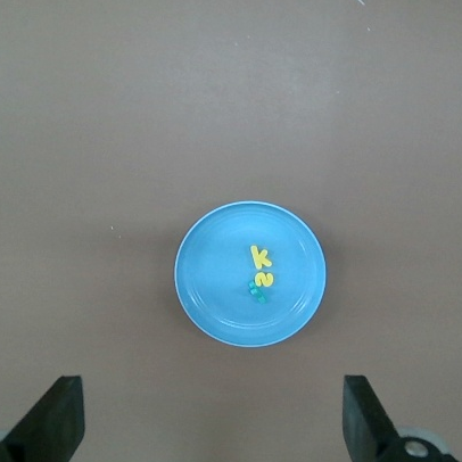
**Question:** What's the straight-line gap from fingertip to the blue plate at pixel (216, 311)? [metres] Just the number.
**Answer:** 0.443

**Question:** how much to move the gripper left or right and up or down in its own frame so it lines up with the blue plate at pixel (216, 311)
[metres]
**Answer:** left 0.026, then down 0.102

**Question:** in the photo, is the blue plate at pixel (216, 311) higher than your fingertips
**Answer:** yes

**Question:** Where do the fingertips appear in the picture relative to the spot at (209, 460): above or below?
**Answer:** above

